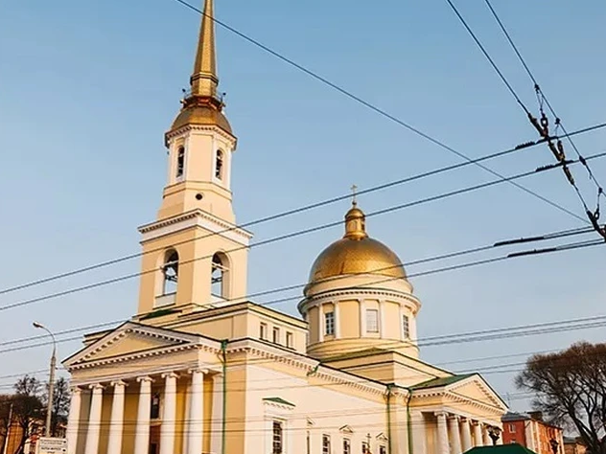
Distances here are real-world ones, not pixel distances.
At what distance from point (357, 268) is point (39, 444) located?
29.2m

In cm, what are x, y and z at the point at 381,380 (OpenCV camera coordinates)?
(477, 944, 4652)

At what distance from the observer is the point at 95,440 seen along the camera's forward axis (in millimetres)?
36947

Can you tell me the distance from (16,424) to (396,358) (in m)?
38.0

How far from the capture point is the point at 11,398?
63.3m

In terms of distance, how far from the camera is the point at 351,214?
5454 cm

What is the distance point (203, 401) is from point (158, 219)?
1129 cm

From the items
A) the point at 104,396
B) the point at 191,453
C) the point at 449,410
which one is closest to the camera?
the point at 191,453

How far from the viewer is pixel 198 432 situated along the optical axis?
33296 millimetres

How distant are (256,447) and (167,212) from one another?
14275mm

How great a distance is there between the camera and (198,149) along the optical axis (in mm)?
42620

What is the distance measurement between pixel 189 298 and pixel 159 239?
14.6ft

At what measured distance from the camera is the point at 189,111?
43933 millimetres

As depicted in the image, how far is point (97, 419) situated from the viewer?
3753 cm

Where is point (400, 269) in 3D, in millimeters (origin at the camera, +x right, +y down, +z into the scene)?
(6478, 2850, 50661)

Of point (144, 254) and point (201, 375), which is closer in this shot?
point (201, 375)

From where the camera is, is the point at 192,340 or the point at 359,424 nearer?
the point at 192,340

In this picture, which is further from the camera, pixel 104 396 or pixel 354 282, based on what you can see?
pixel 354 282

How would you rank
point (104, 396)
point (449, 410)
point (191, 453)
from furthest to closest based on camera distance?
point (449, 410) → point (104, 396) → point (191, 453)

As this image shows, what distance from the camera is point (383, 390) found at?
45.2 metres

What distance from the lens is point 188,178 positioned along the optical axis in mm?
41710

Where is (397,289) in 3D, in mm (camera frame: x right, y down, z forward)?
(6254, 4174, 50415)

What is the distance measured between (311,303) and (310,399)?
13251 mm
